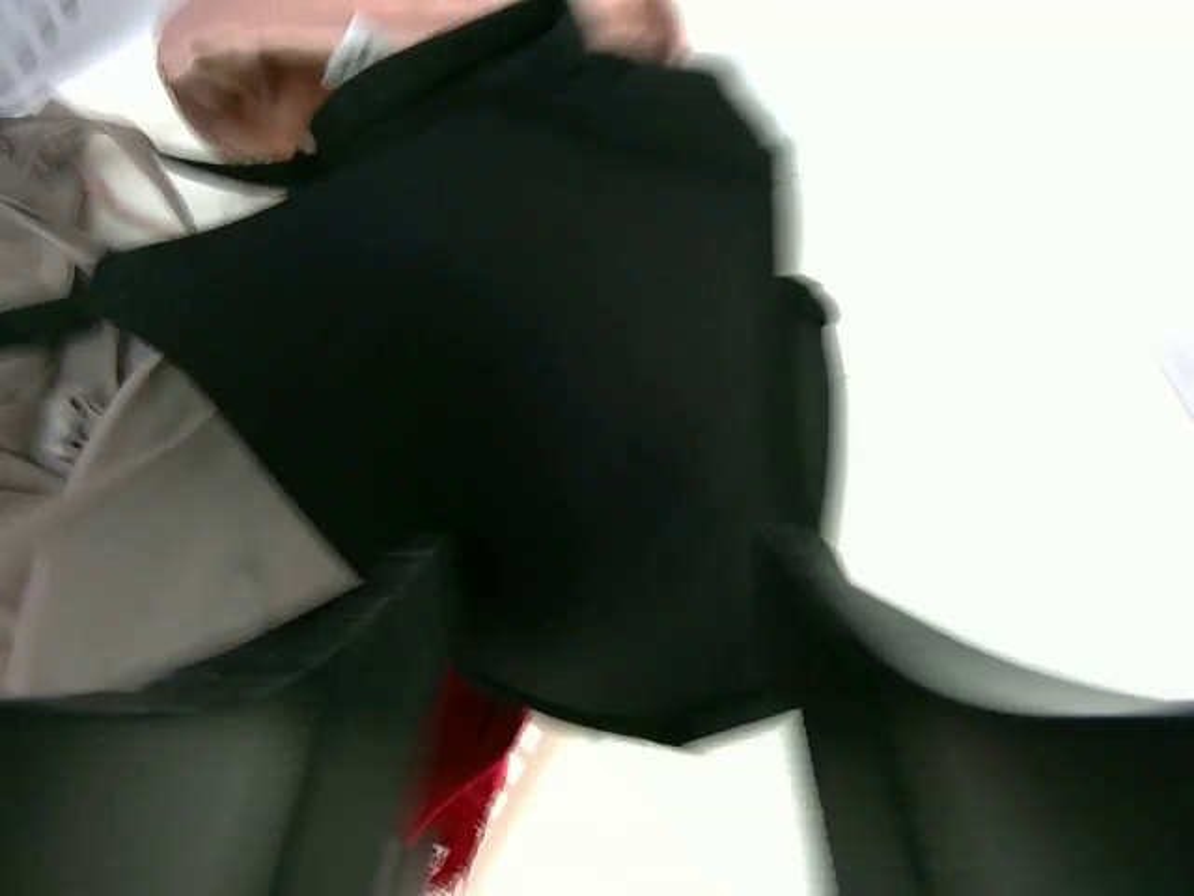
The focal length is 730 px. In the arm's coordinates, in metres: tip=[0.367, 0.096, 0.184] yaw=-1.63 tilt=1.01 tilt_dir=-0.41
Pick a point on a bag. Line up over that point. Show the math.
Bag: pixel (155, 551)
Spot straight below the gripper: (594, 542)
Gap right in the picture ≈ -0.080 m
Gap up in the picture ≈ -0.001 m
Picture right, in the arm's axes = (cos(yaw), sin(yaw)) = (cos(-1.63), sin(-1.63)) = (-0.059, -0.998)
Picture up, in the arm's axes = (-sin(yaw), cos(yaw)) = (0.998, -0.059)
Move = gap right × picture right + gap up × picture up = -0.080 × (-0.059, -0.998) + (-0.001) × (0.998, -0.059) = (0.004, 0.080) m
Goal = tip + move = (0.367, 0.096) + (0.004, 0.080) = (0.371, 0.176) m
Distance to move = √(0.004² + 0.080²) = 0.080 m
Lined up before moving (within 0.02 m)? 0.080 ≥ 0.02, so no
